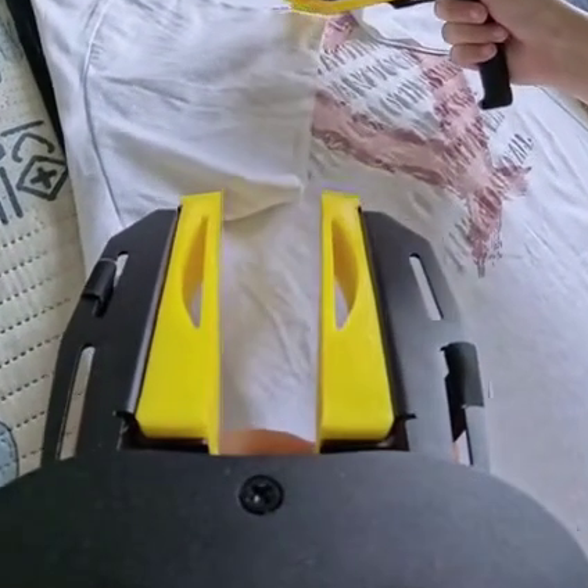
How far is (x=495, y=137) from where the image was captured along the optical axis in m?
0.445

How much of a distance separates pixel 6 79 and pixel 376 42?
46.7 cm

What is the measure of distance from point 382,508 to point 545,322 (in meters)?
0.390

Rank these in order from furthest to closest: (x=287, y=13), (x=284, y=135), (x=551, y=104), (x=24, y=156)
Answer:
(x=551, y=104) > (x=287, y=13) > (x=284, y=135) > (x=24, y=156)

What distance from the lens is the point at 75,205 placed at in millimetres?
266

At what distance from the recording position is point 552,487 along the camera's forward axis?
0.301 meters

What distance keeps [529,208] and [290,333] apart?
0.336 metres

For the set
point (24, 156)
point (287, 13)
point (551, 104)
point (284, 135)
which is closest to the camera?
point (24, 156)

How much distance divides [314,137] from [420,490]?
0.341 m

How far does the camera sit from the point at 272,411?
0.262 meters

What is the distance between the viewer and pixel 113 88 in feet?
0.988

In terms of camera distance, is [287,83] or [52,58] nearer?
[52,58]

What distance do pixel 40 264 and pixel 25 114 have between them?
153mm

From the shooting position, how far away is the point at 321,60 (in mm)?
400

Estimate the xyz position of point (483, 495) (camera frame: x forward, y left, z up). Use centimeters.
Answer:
(5.7, -3.0, -3.4)

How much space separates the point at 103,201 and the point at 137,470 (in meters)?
0.257

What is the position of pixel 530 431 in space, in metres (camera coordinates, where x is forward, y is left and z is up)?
(0.314, -0.209, -0.134)

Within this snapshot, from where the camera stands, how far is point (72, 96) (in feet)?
0.912

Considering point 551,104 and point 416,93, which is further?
point 551,104

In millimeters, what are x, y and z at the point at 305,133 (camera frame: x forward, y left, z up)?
(348, -12, 150)

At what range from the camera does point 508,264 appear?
372 mm

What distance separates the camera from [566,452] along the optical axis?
1.037ft
